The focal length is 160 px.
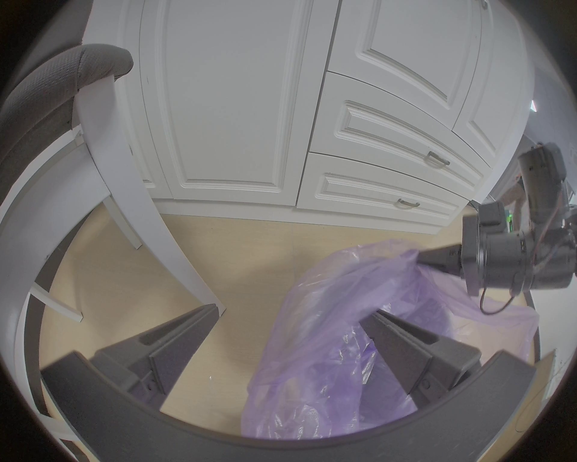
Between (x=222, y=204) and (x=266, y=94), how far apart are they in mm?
341

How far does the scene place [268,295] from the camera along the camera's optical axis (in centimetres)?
38.1

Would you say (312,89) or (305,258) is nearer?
(312,89)

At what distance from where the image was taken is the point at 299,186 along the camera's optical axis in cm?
42.6

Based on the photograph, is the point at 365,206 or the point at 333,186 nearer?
the point at 333,186

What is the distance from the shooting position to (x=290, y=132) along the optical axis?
12.37 inches

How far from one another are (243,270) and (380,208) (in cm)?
48.9

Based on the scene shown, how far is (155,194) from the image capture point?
1.354 feet

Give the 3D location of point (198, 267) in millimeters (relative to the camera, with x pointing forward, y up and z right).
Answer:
(399, -101, -253)

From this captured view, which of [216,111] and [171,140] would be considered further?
[171,140]

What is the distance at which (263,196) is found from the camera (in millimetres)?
450

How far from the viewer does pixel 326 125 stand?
30.0 centimetres

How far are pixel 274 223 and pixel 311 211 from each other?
132 mm

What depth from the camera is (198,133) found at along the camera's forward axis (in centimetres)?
29.7

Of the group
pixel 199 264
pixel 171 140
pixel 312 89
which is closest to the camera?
pixel 312 89

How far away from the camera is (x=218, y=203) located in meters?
0.47

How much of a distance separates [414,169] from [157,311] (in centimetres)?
81.3

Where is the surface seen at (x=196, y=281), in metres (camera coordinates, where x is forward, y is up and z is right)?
(0.195, -0.071, -0.130)

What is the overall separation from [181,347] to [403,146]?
0.53 meters

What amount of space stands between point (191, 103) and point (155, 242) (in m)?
0.33

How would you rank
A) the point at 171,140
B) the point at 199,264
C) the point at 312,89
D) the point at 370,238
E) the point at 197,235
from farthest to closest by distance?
the point at 370,238 > the point at 197,235 > the point at 199,264 > the point at 171,140 > the point at 312,89

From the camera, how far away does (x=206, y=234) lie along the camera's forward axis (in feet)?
1.55

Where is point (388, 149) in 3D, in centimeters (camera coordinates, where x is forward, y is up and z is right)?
(33.3, 21.4, 26.1)
